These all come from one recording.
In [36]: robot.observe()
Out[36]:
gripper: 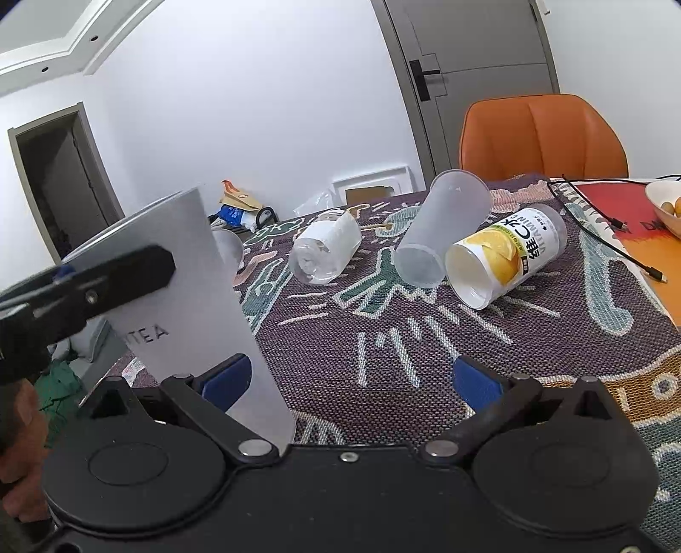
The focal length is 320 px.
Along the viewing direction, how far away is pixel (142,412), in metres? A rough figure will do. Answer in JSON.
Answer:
{"estimate_m": 0.06}
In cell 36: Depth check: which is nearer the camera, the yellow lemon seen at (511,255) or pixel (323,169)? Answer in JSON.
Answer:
{"estimate": "yellow lemon seen at (511,255)"}
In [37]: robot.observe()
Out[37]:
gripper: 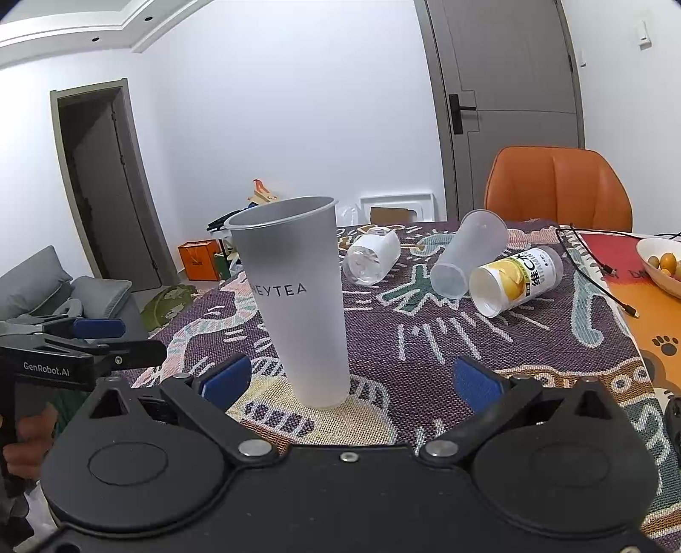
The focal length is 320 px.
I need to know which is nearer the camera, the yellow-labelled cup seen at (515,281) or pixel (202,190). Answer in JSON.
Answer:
{"estimate": "yellow-labelled cup seen at (515,281)"}
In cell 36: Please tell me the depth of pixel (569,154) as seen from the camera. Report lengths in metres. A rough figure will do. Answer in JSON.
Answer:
{"estimate_m": 0.63}
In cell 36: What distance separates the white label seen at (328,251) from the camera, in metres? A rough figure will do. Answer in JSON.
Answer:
{"estimate_m": 0.37}
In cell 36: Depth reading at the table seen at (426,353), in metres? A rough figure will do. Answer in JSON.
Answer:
{"estimate_m": 0.25}
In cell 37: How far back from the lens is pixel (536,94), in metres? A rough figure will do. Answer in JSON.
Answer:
{"estimate_m": 1.28}
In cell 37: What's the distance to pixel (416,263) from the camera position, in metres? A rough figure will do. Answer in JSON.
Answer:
{"estimate_m": 0.52}
